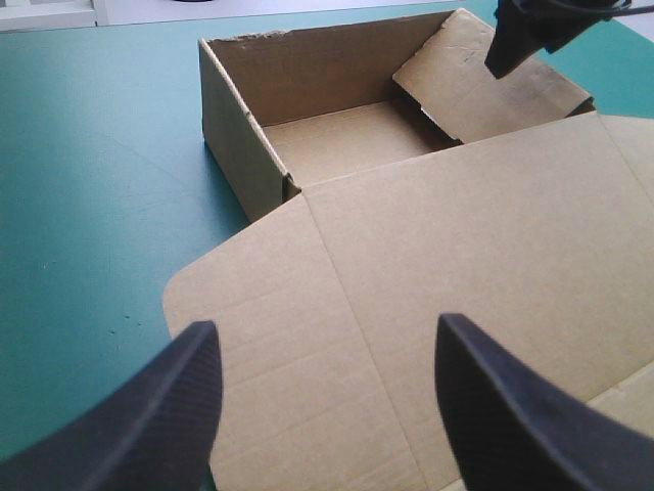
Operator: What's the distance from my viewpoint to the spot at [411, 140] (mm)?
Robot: 459 mm
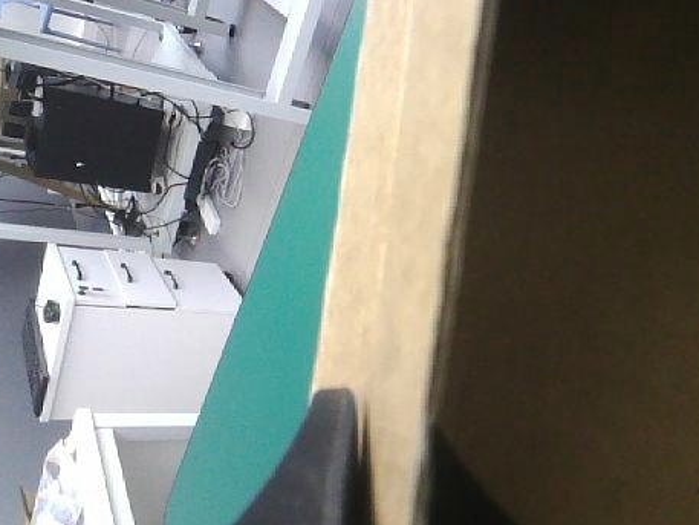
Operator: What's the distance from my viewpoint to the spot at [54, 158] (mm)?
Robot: 2723 mm
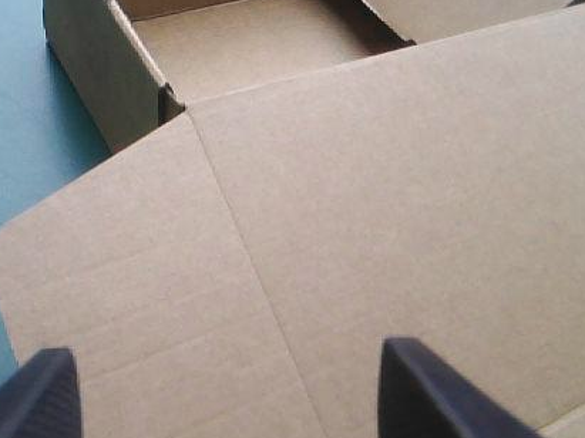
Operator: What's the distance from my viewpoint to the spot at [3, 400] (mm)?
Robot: 94 mm
